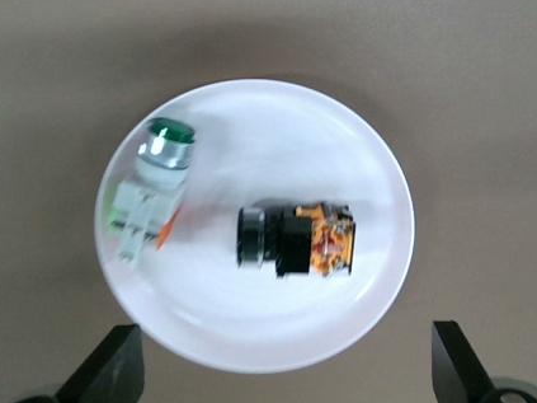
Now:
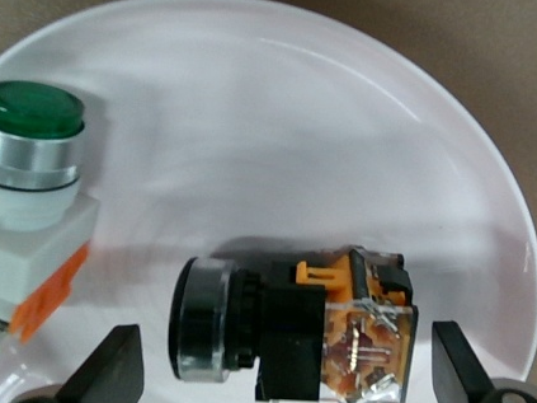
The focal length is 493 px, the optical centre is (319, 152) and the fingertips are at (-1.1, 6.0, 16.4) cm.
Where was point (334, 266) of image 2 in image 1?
[314, 208]
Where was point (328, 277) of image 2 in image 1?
[312, 212]
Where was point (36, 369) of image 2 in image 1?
[144, 280]
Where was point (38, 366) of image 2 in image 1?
[149, 277]
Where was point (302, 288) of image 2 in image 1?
[299, 218]
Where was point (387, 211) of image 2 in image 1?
[339, 181]
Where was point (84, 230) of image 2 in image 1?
[184, 194]
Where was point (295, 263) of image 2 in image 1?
[294, 208]
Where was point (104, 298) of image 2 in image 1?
[185, 237]
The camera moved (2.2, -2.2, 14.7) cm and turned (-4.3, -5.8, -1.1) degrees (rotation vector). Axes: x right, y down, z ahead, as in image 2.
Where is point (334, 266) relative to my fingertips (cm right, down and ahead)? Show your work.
Match in image 1: (314, 208)
Lens distortion: small
Corrected for the turn = (314, 208) rotated by (4.3, 5.8, 1.1) degrees = (363, 171)
Disparity in y = 171 - 266 = -95 px
Pixels from centre = 171 - 152 = 19 px
Depth = (focal length * move down - pixels from centre * move ahead) / disparity = (493 * (-2.2) - 19 * 14.7) / (-95) = (-1084.6 - 279.3) / (-95) = -1363.9 / (-95) = 14.4 cm
Right of the camera = (x - centre x) * depth / focal length = (334 - 319) * 14.4 / 493 = 0.4 cm
Down from the camera = (y - centre y) * depth / focal length = (266 - 152) * 14.4 / 493 = 3.3 cm
From the fingertips = (right, down, depth) - fingertips = (0.4, 3.3, 14.4) - (-1.1, 6.0, 16.4) = (1.5, -2.7, -2.0) cm
If I closed now, would that point be between the fingertips? no
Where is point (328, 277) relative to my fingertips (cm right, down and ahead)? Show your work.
Match in image 1: (312, 212)
Lens distortion: small
Corrected for the turn = (312, 212) rotated by (4.3, 5.8, 1.1) degrees = (361, 175)
Disparity in y = 175 - 277 = -102 px
Pixels from centre = 175 - 152 = 23 px
Depth = (focal length * move down - pixels from centre * move ahead) / disparity = (493 * (-2.2) - 23 * 14.7) / (-102) = (-1084.6 - 338.1) / (-102) = -1422.7 / (-102) = 13.9 cm
Right of the camera = (x - centre x) * depth / focal length = (328 - 319) * 13.9 / 493 = 0.3 cm
Down from the camera = (y - centre y) * depth / focal length = (277 - 152) * 13.9 / 493 = 3.5 cm
From the fingertips = (right, down, depth) - fingertips = (0.3, 3.5, 13.9) - (-1.1, 6.0, 16.4) = (1.4, -2.5, -2.5) cm
If I closed now, would that point be between the fingertips? no
